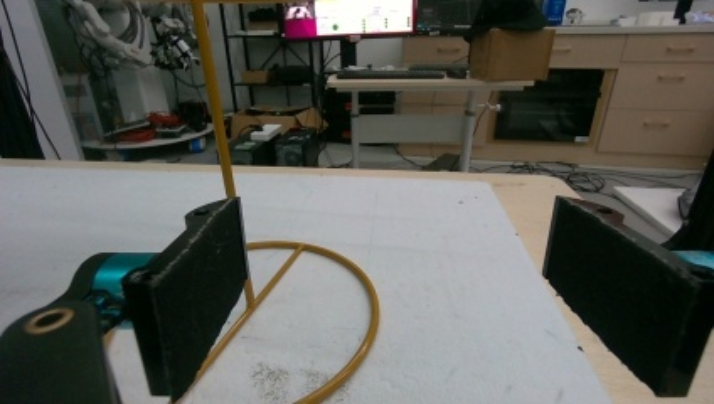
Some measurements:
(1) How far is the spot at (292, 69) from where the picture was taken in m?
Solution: Depth: 3.0 m.
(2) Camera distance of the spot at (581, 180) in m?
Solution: I'd say 2.2 m.
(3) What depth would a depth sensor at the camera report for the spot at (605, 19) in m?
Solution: Roughly 2.4 m from the viewpoint.
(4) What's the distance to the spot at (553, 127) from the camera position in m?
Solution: That's 2.4 m.
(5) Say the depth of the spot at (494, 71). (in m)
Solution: The depth is 1.4 m.
